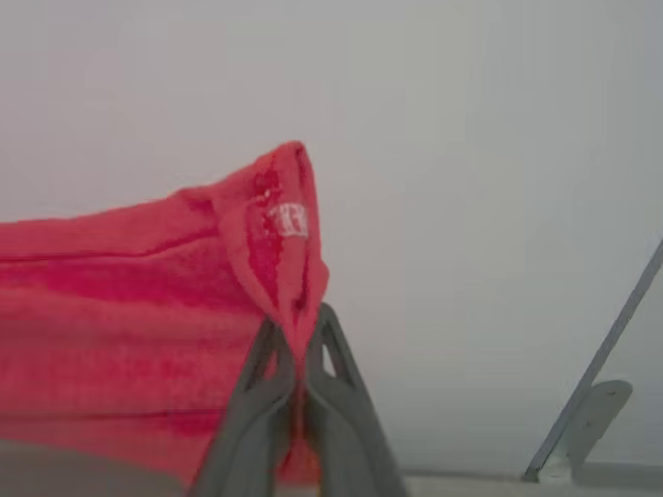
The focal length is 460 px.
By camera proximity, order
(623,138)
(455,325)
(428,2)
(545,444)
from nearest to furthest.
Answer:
(428,2) → (623,138) → (455,325) → (545,444)

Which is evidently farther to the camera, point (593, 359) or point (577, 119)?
point (593, 359)

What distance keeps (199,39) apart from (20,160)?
134mm

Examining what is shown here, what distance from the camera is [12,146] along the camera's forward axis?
0.254 metres

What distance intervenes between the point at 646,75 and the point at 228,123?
24.0 cm

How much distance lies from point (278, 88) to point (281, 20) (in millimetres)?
35

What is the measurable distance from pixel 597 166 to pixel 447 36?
13.1 centimetres

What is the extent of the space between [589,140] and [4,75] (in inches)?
13.45

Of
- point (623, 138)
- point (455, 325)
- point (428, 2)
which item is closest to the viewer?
point (428, 2)

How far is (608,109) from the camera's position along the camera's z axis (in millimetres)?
281

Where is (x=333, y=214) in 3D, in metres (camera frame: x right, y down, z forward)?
(0.001, -0.022, 0.301)

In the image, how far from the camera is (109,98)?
0.245 meters

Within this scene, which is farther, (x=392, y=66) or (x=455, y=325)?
(x=455, y=325)

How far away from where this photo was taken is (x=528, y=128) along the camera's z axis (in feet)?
0.927

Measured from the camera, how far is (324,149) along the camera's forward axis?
0.903ft

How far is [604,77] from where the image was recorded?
270 mm

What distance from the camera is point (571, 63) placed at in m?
0.263

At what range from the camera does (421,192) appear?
11.78 inches

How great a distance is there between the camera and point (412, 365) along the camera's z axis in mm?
386

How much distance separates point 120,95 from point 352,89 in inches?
5.10

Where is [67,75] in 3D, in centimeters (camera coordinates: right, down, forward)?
(-14.4, -9.5, 23.5)

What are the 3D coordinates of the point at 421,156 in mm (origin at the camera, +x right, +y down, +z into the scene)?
(54, -56, 285)

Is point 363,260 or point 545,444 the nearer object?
point 363,260
